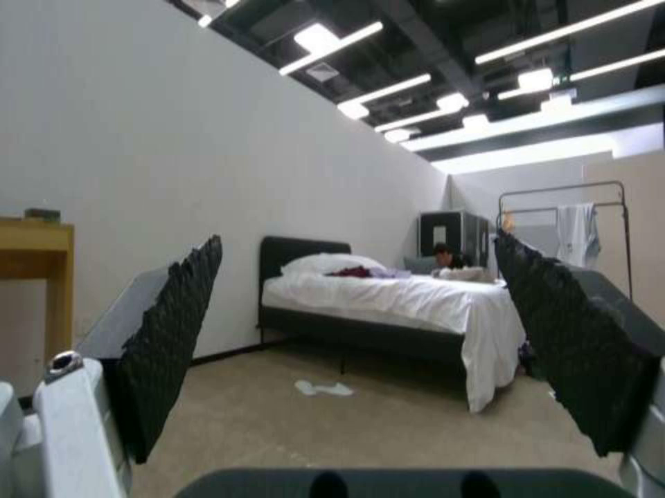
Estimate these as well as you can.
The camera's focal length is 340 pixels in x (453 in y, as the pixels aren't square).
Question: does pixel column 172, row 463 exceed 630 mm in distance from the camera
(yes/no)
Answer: yes

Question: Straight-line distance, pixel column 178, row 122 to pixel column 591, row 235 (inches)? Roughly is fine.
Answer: About 165 in apart.

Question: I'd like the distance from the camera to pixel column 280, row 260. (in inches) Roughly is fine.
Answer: Looks like 129 in.

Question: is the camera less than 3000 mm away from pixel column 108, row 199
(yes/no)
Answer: yes

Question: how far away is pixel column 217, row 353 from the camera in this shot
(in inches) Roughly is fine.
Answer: It's about 109 in away.

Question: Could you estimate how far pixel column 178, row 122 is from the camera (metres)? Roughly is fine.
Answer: Estimated at 2.61 m.

